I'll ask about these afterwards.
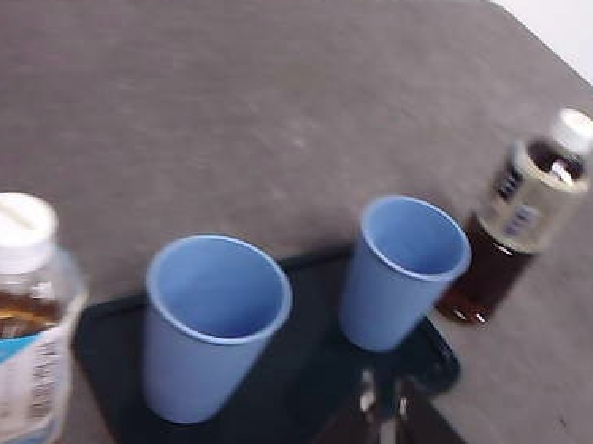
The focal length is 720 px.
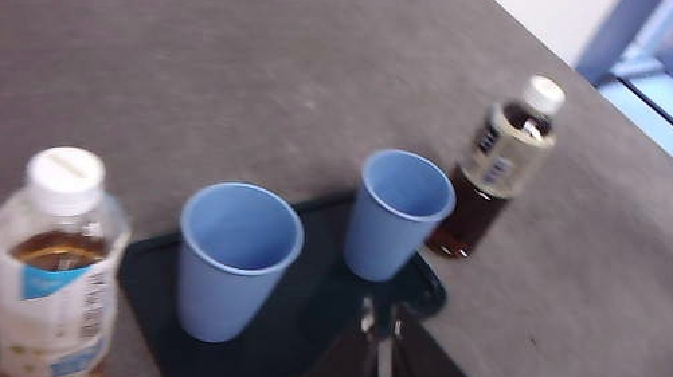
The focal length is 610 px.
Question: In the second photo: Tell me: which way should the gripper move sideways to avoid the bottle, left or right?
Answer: Right.

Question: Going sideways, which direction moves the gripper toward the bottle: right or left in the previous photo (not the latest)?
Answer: Left.

